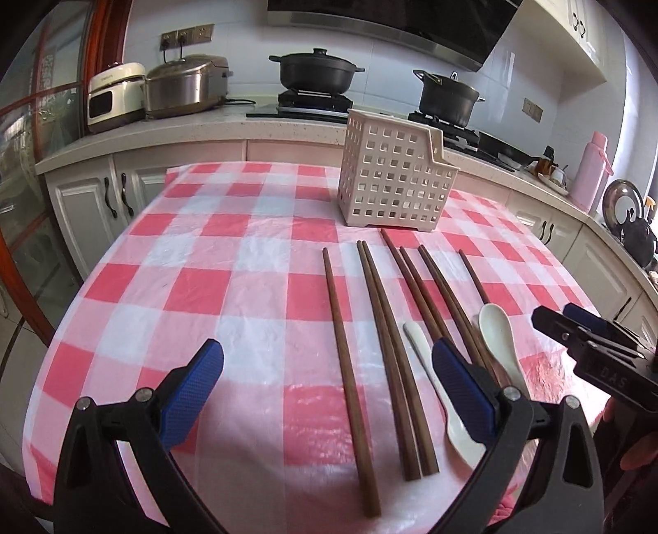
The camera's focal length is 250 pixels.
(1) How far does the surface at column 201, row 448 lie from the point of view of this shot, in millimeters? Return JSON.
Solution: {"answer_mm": 114}
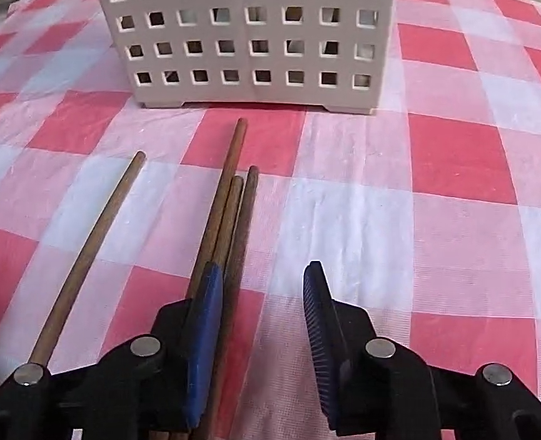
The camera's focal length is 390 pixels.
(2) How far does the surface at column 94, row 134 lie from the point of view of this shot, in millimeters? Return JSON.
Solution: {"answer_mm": 208}
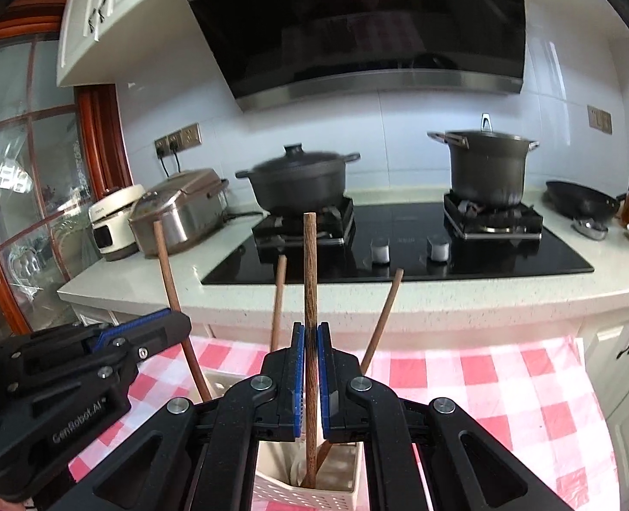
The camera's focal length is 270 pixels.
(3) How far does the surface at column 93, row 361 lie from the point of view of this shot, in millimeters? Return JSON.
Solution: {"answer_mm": 76}
